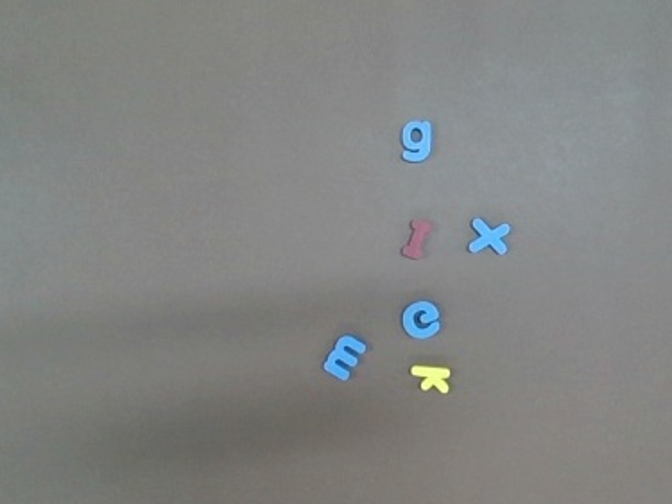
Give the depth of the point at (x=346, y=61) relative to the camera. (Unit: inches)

22.9

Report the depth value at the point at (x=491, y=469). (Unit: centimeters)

58.8

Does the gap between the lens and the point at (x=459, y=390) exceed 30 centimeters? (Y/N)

Y

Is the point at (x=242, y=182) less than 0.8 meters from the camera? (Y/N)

Y

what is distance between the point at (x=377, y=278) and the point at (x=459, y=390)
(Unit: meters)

0.120

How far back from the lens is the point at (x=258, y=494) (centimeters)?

61.3

